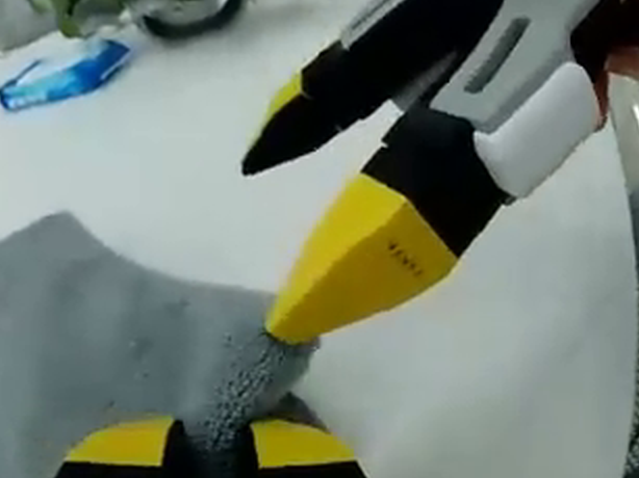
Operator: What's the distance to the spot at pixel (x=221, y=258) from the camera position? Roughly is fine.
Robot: The spot at pixel (x=221, y=258) sits about 0.22 metres away.
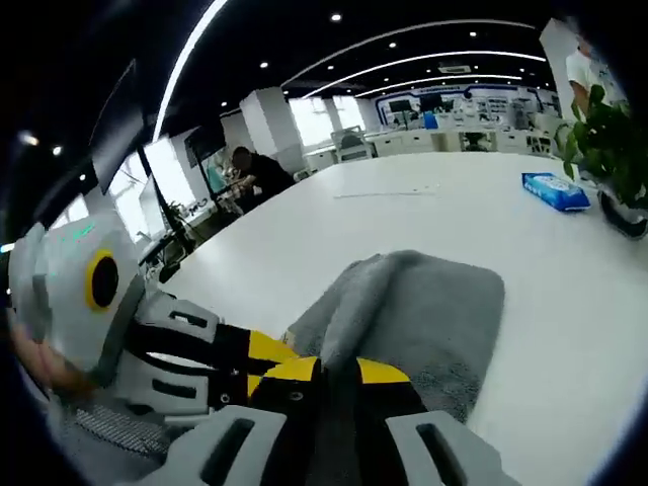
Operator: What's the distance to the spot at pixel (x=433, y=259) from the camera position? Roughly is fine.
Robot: The spot at pixel (x=433, y=259) sits about 0.22 metres away.
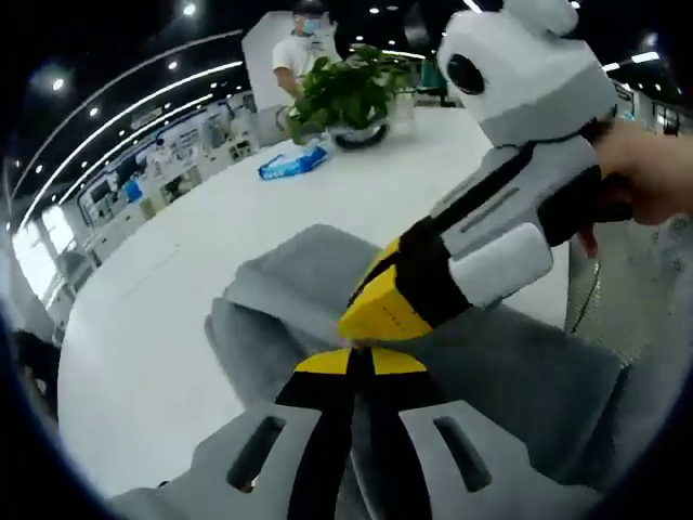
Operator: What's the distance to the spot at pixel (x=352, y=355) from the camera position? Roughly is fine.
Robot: The spot at pixel (x=352, y=355) sits about 0.11 metres away.
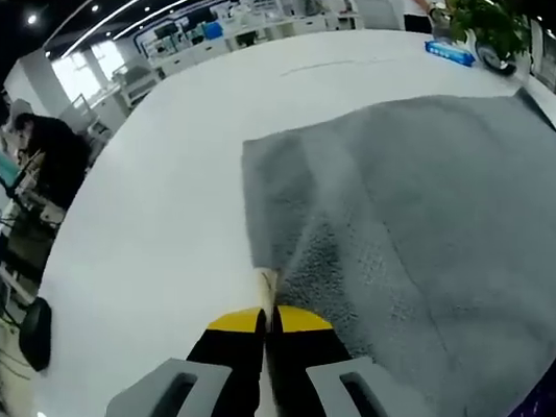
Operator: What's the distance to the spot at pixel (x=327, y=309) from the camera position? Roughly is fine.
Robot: The spot at pixel (x=327, y=309) sits about 0.11 metres away.
